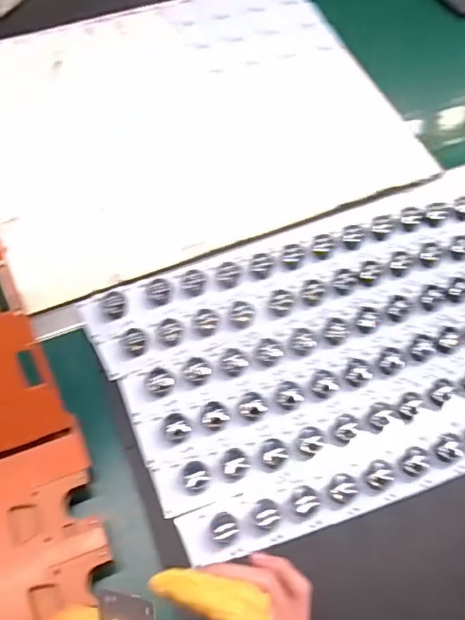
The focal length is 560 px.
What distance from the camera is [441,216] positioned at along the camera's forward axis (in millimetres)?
605

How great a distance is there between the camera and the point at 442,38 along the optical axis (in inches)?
32.54

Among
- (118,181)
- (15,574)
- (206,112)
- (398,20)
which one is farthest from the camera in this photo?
(398,20)

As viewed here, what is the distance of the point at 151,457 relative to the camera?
450 mm

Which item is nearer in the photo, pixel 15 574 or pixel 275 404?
pixel 15 574

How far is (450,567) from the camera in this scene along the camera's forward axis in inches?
16.82

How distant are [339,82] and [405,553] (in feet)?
1.742

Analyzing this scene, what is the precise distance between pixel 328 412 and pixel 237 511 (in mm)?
120

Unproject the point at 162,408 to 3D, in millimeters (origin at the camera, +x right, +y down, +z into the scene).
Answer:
(-61, 85, 472)

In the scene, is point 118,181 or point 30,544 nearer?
point 30,544

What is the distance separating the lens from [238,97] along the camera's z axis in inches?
26.81

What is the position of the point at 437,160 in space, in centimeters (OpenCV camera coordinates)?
(22.2, -16.0, 65.5)

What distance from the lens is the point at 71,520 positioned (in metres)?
0.395

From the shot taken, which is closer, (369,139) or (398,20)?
(369,139)

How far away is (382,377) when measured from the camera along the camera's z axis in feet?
1.684

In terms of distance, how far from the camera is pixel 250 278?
0.547m

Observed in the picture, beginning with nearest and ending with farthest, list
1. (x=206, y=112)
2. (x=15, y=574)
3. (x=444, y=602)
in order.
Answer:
(x=15, y=574) → (x=444, y=602) → (x=206, y=112)

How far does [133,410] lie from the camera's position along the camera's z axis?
0.470 metres

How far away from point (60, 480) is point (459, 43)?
78.2 cm

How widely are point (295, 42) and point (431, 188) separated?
0.256 meters

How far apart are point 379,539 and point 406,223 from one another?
0.315 meters

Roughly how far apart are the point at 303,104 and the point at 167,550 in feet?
1.697

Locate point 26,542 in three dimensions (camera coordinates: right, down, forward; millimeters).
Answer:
(-150, 169, 381)
